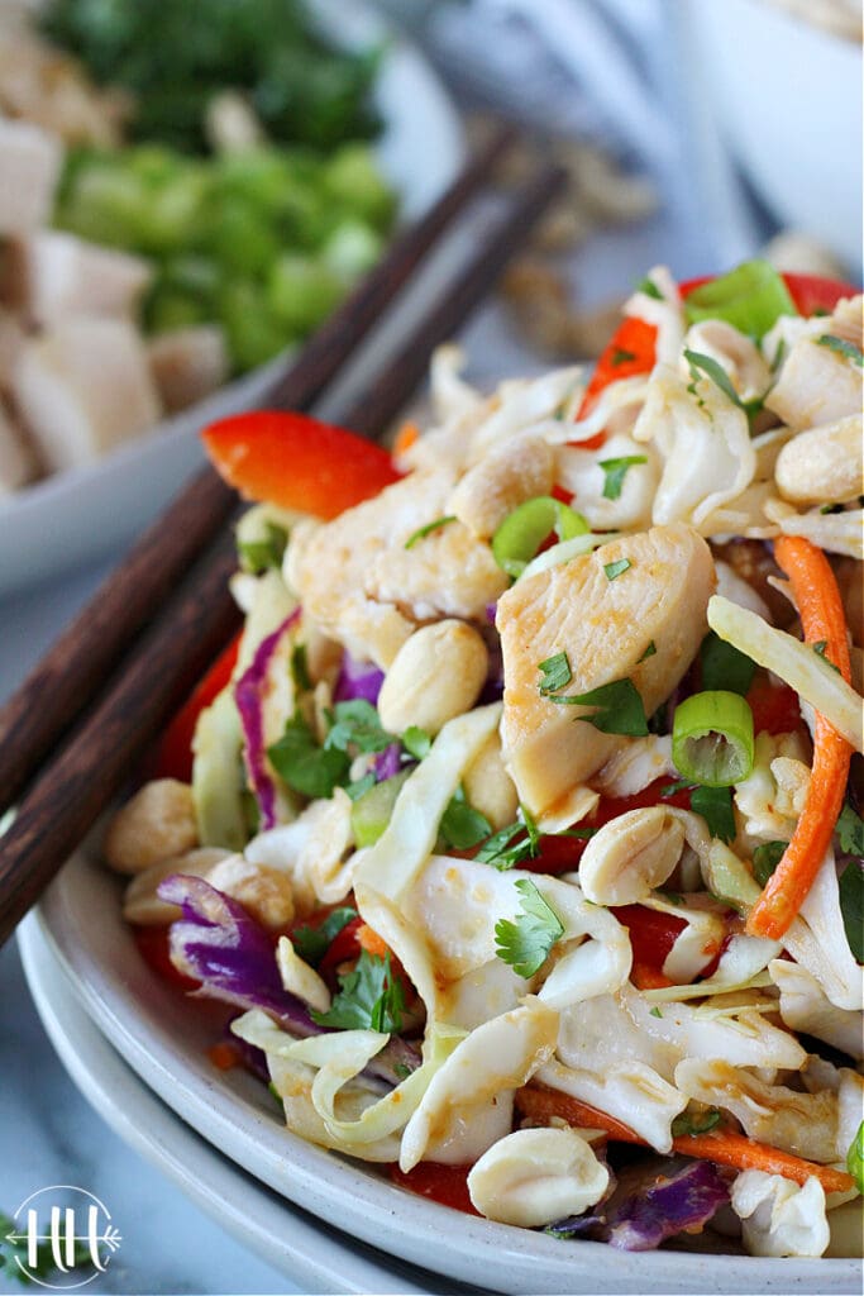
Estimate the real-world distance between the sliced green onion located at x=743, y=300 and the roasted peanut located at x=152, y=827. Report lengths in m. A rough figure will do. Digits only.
0.11
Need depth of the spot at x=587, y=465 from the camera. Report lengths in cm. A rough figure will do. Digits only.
28
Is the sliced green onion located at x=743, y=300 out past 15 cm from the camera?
Yes
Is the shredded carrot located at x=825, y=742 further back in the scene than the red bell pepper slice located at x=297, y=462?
No
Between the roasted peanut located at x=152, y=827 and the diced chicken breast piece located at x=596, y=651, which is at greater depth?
roasted peanut
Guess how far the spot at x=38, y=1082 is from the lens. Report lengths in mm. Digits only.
291
